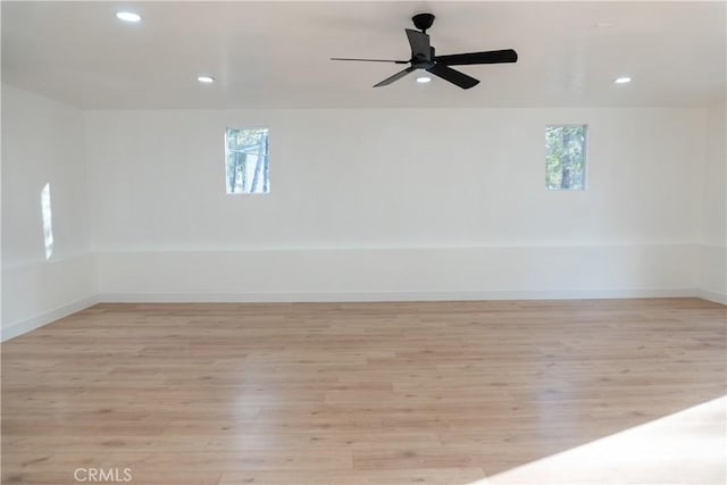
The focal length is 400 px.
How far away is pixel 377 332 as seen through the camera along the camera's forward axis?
4.05m

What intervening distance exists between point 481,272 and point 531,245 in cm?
76

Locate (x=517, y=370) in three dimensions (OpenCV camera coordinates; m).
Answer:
(1.17, 0.98, 3.05)

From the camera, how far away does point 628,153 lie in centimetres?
534

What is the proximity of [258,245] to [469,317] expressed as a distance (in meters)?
2.86

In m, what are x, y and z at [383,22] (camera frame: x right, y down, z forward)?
(0.13, -1.43, 2.61)

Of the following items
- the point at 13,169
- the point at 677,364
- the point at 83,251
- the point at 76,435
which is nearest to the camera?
the point at 76,435

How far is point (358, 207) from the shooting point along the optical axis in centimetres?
535

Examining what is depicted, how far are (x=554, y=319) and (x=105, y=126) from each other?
236 inches

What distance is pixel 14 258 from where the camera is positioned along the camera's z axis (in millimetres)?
3996

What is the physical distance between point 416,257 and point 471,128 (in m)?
1.84

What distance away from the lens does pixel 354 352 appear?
3.48 meters

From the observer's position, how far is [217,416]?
8.03 feet

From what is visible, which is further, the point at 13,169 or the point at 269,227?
the point at 269,227

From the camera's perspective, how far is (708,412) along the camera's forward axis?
7.99 ft

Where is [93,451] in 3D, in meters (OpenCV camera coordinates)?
(-1.42, 1.10, 2.10)

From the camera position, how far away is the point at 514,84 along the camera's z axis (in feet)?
13.5

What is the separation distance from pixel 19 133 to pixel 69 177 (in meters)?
0.87

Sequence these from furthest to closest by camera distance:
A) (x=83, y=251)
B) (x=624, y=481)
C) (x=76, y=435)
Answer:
(x=83, y=251), (x=76, y=435), (x=624, y=481)

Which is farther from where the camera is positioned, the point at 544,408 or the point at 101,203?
the point at 101,203

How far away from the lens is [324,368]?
314 centimetres

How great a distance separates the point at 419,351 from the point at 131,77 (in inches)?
145

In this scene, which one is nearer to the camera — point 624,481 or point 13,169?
point 624,481
